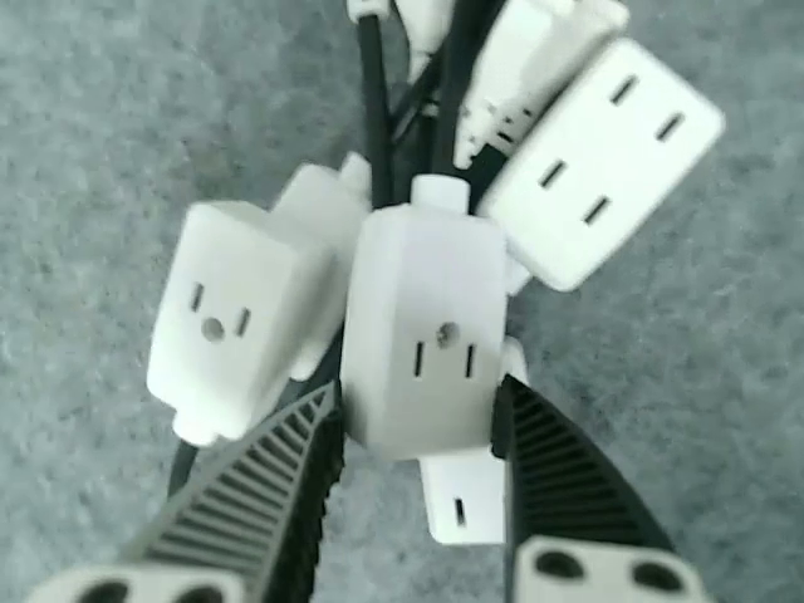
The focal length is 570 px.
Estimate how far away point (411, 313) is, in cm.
11.5
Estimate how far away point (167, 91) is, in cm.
16.7
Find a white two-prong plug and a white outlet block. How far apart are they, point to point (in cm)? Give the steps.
White two-prong plug: pixel (253, 308), depth ≈ 13.4 cm
White outlet block: pixel (630, 128), depth ≈ 12.2 cm
Difference in the image plane ≈ 9.3 cm
Depth difference = 13.4 − 12.2 = 1.2 cm
Total distance = √(difference in the image plane² + depth difference²) = √(9.3² + 1.2²) = 9.4 cm
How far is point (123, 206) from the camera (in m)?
0.18
